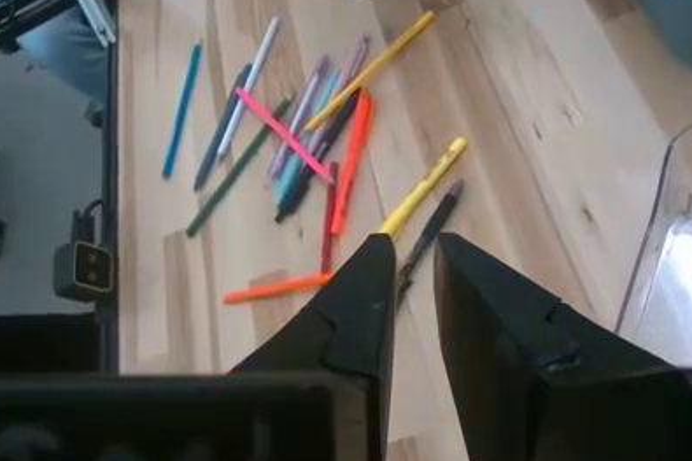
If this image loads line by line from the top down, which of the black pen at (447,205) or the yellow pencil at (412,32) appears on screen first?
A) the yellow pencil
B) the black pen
A
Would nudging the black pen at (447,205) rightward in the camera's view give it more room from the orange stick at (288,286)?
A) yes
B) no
A
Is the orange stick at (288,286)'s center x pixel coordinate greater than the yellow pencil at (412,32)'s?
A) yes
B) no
B
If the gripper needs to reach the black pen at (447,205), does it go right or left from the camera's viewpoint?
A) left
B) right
B
